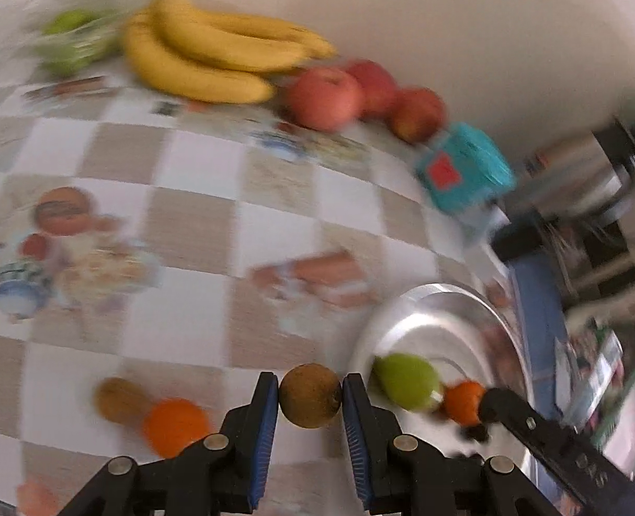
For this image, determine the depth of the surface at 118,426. 5.5 in
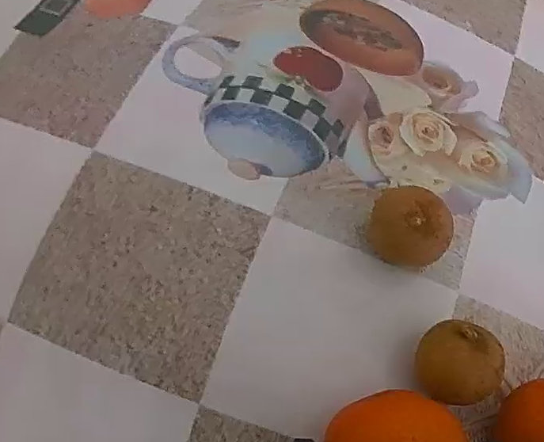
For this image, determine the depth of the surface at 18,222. 5.7 in
